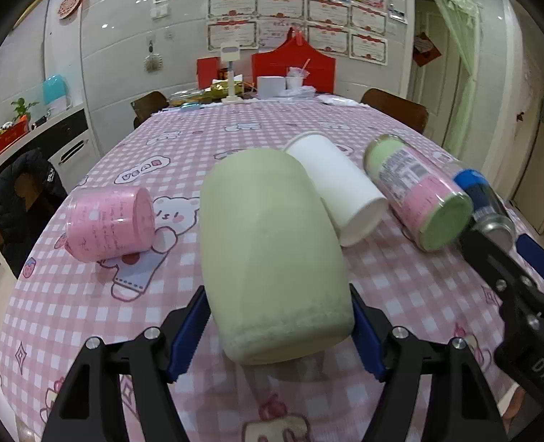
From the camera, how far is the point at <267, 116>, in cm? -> 50.4cm
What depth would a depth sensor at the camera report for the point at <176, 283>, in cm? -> 14.8cm
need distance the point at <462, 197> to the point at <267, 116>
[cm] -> 47.3cm
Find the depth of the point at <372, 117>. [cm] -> 58.7cm
